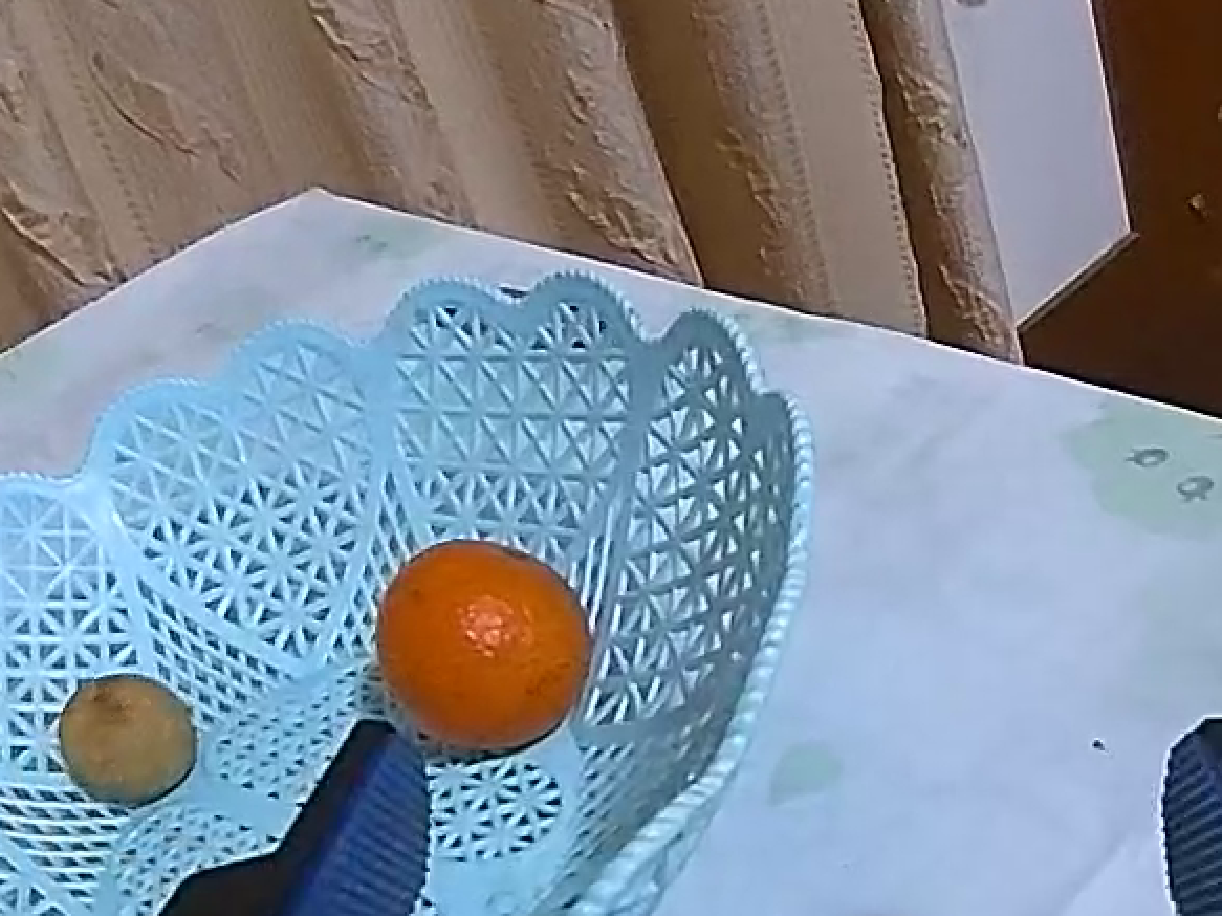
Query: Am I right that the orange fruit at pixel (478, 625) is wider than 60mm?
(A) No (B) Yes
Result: (A) No
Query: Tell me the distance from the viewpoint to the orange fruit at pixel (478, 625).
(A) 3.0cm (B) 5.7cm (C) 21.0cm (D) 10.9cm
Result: (C) 21.0cm
